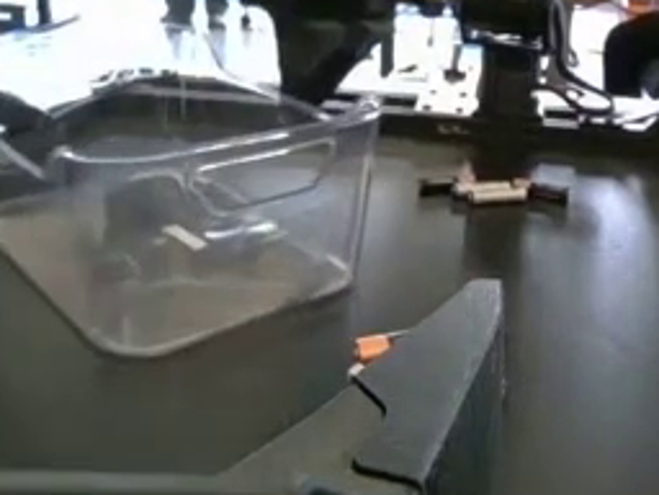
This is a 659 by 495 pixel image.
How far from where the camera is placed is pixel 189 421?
1.408 feet

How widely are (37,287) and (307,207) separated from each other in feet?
0.57

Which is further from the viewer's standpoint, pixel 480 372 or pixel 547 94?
pixel 547 94

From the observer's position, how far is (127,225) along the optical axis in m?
0.44

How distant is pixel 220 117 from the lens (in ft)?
2.02

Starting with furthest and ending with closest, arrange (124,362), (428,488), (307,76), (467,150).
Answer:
(467,150), (307,76), (124,362), (428,488)

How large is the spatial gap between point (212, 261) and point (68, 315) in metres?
0.09

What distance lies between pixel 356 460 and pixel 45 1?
4045mm

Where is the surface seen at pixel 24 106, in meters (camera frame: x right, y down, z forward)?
(-0.195, -0.094, 0.595)

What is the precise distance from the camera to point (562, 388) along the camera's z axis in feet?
1.46

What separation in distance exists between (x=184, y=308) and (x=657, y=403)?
260 millimetres

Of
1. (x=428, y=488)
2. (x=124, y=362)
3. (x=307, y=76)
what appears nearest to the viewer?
(x=428, y=488)

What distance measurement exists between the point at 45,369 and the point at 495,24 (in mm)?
439

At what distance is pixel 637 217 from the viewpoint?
0.64m

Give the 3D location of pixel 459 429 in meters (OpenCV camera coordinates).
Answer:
(0.011, 0.015, 0.070)

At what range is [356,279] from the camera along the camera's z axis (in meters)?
0.55

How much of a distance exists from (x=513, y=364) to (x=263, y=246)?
15.4cm

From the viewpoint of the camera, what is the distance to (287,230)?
1.598 ft

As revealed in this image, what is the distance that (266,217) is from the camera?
475mm

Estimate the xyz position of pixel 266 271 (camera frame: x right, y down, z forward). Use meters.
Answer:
(-0.033, 0.013, 0.492)

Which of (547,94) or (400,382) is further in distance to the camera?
(547,94)

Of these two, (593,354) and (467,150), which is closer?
(593,354)

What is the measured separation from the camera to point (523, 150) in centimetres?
76.8
